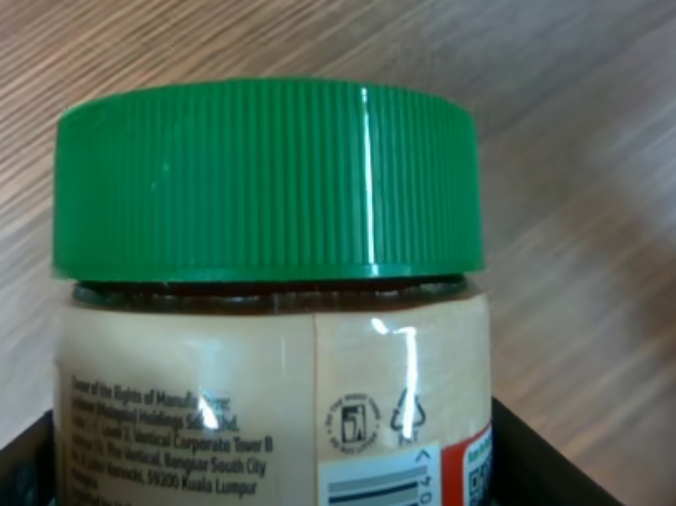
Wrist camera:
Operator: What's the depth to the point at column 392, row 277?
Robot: 6.8 centimetres
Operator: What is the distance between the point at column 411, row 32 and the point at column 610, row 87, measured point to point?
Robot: 10.0 centimetres
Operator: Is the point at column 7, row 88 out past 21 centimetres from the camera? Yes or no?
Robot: no
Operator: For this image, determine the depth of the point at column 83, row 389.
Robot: 6.6 centimetres
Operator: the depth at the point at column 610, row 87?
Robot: 24.9 centimetres
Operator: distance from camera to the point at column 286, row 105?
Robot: 6.2 centimetres
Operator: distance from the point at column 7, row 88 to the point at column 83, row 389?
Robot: 14.8 centimetres
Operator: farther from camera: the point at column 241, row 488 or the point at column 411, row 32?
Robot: the point at column 411, row 32
